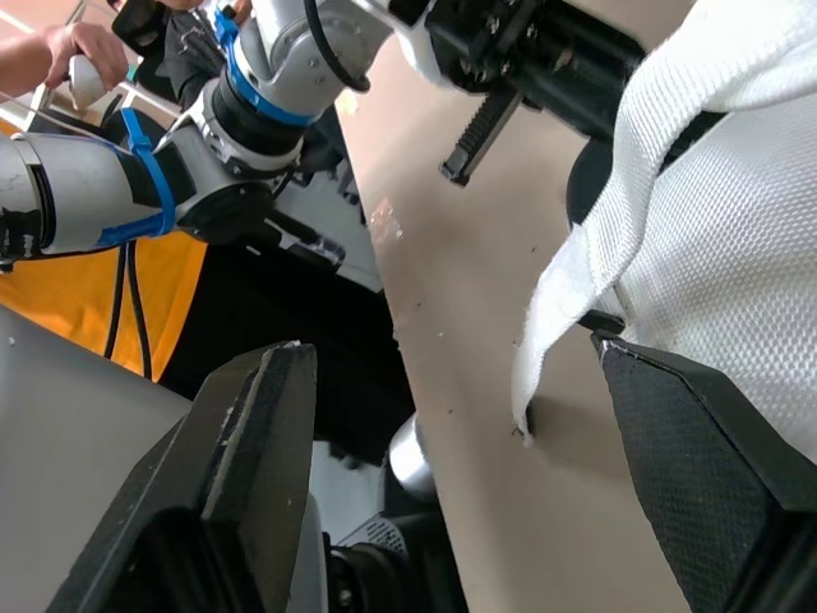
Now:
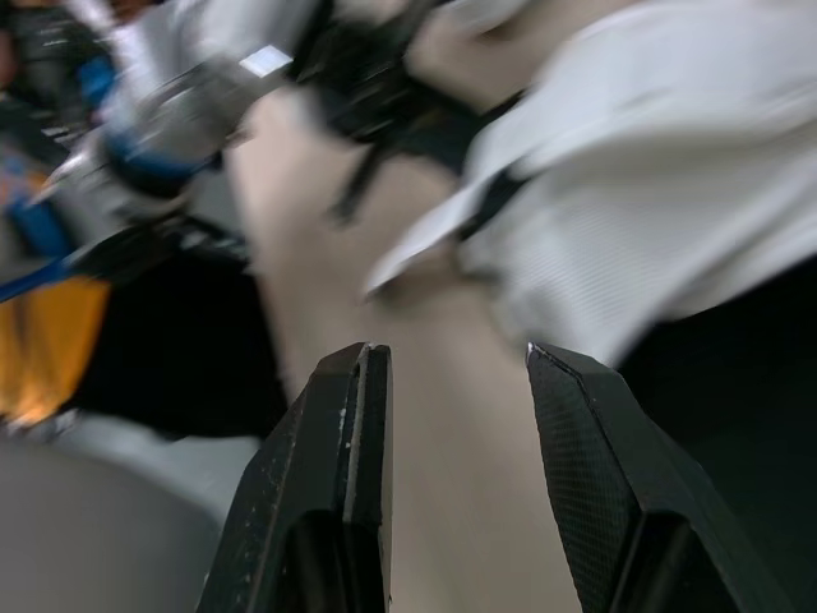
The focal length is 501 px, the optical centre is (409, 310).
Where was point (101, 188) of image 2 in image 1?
[217, 136]
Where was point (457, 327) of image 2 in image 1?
hidden
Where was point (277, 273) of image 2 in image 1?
[380, 243]
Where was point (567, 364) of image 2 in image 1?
on the gripper
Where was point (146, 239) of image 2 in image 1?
[250, 201]
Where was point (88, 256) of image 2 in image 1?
[194, 212]
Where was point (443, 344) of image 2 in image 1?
hidden
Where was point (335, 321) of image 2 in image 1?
[445, 286]
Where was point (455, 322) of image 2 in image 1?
hidden
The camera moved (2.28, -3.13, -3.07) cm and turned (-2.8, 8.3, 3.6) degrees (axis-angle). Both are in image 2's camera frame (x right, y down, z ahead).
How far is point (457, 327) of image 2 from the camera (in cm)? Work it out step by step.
Match in image 1: hidden, so can't triangulate
Depth by eye ≈ 23.4 cm
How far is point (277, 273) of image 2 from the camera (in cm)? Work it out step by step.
Match in image 1: (380, 243)
Lens distortion: small
Corrected for the turn = (380, 243) rotated by (2.8, -8.3, -3.6) degrees = (300, 221)
Parallax in y = 221 - 273 = -52 px
Pixels from centre = 221 - 310 = -89 px
Depth = (focal length * move down - pixels from centre * move ahead) / parallax = (501 * (-3.13) - (-89) * (-3.07)) / (-52) = (-1568.13 - 273.23) / (-52) = -1841.36 / (-52) = 35.4 cm
